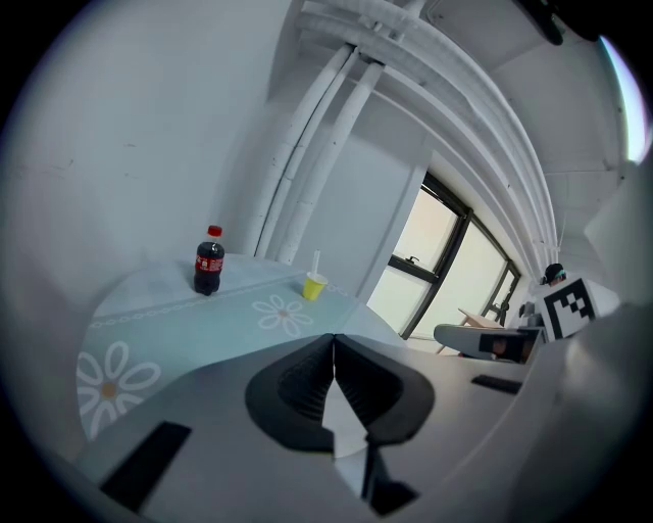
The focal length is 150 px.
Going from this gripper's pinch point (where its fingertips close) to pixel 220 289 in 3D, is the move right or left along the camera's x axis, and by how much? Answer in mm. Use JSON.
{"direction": "left", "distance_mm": 283}

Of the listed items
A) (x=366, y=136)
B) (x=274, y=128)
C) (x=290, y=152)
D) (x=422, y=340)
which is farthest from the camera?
(x=422, y=340)

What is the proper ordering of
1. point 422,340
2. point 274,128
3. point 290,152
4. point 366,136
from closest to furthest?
point 290,152 → point 274,128 → point 366,136 → point 422,340

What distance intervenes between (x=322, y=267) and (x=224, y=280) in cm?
63.8

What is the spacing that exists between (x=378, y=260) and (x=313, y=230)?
0.479m

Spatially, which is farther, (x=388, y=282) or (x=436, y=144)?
(x=388, y=282)

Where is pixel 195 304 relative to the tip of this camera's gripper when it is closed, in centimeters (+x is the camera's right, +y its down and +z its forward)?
(-28.9, 3.9, 15.1)

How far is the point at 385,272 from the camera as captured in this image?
1.406 metres

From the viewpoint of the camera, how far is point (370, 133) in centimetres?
76.3

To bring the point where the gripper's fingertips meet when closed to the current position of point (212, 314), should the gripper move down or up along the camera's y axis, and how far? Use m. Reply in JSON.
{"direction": "down", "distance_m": 0.056}

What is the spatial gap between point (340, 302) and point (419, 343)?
181.2 centimetres

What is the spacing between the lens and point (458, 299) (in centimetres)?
171.0

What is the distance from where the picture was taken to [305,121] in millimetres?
542

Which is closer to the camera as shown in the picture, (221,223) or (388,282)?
(221,223)

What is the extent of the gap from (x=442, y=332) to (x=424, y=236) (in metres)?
1.517

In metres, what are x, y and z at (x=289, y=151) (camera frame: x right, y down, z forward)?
(-0.169, -0.480, 0.580)

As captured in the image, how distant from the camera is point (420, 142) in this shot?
809 mm

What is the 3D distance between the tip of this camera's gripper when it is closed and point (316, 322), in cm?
31.7

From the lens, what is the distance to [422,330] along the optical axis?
5.734 feet

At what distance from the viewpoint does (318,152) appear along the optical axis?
24.29 inches

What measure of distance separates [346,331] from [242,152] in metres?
0.965

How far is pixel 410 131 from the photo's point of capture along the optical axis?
2.556 ft

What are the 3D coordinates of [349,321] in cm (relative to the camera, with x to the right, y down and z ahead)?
(6.8, 19.0, 47.0)

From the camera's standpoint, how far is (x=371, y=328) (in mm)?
479

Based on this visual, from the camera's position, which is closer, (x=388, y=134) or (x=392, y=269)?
(x=388, y=134)

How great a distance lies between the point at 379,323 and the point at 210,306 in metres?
0.528

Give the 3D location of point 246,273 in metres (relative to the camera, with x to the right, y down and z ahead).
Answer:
(-0.271, 0.039, 0.477)
